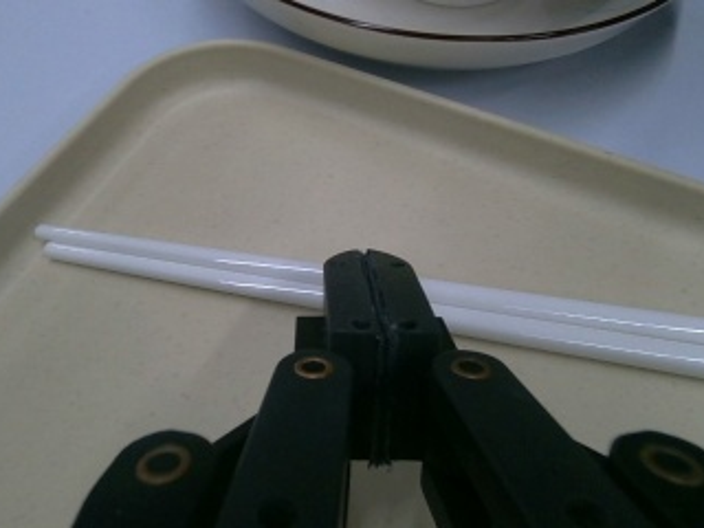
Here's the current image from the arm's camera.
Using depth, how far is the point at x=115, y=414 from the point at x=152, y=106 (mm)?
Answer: roughly 89 mm
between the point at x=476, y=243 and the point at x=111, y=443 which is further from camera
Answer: the point at x=476, y=243
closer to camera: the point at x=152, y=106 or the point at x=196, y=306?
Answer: the point at x=196, y=306
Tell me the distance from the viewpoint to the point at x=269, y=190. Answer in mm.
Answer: roughly 128 mm
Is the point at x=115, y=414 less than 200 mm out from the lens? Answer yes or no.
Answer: yes
